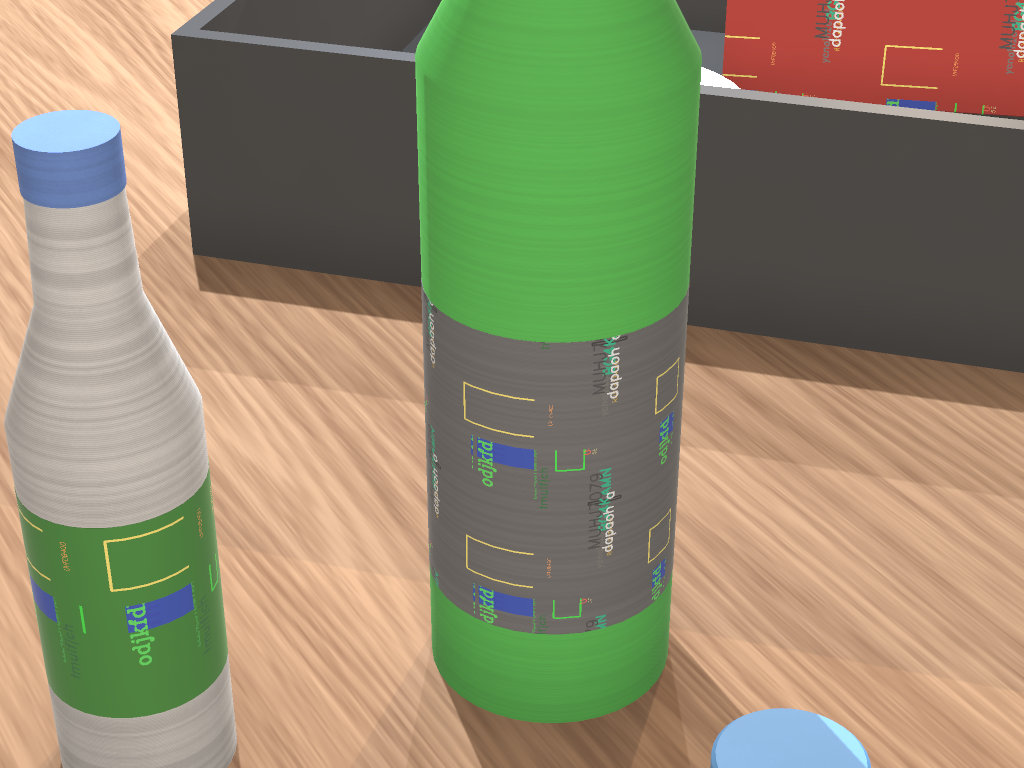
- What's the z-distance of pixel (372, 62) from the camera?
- 86.8 centimetres.
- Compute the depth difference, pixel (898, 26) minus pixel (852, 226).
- 24.5 centimetres.
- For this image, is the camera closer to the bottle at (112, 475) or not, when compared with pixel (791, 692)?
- Yes.
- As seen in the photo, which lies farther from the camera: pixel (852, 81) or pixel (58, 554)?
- Pixel (852, 81).
